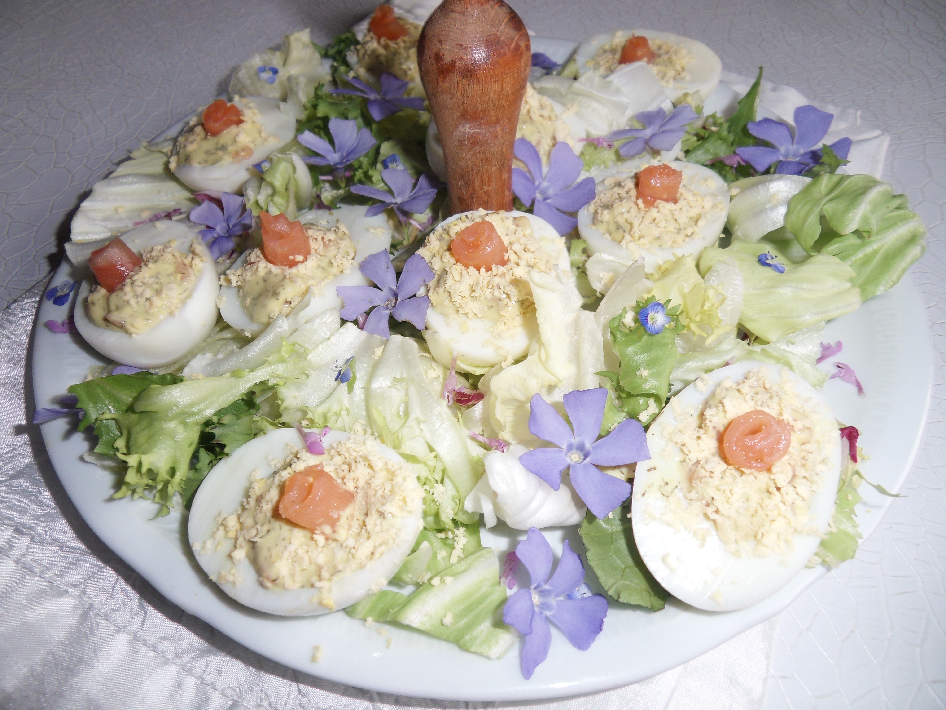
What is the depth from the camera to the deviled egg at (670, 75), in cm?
25.9
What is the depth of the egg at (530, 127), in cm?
23.5
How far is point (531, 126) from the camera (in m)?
0.221
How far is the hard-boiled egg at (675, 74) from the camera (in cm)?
25.9
